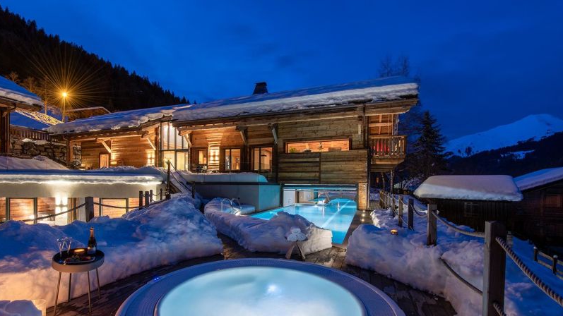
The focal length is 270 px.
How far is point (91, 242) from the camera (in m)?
3.720
